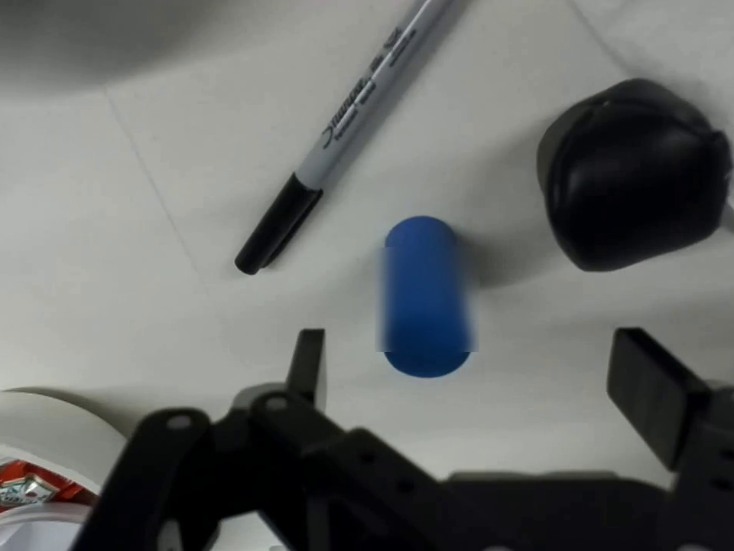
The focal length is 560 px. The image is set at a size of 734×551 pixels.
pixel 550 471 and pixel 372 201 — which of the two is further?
pixel 550 471

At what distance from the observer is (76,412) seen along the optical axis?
27.5cm

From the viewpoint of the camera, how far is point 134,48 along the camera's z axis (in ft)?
0.61

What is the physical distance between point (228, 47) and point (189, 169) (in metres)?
0.05

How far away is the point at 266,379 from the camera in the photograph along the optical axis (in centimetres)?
27.2

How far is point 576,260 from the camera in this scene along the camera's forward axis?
178 millimetres

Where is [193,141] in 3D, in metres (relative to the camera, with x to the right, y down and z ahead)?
(-0.063, -0.049, 0.204)

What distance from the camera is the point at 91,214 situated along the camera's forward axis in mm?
223

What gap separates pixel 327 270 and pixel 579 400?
141 millimetres

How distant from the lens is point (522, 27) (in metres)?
0.18

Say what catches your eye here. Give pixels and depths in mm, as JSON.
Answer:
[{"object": "blue cylinder", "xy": [425, 307], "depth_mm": 172}]

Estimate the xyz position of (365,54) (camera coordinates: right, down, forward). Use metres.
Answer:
(0.000, -0.072, 0.185)

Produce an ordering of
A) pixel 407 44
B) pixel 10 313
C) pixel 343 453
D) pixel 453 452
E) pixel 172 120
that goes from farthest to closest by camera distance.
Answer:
1. pixel 453 452
2. pixel 10 313
3. pixel 172 120
4. pixel 407 44
5. pixel 343 453

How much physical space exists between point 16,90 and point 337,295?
0.14 metres

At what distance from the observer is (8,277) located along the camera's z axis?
24.3cm

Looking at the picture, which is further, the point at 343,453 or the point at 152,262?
the point at 152,262

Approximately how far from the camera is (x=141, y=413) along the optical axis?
29.0 cm

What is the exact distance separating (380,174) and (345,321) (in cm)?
7.2
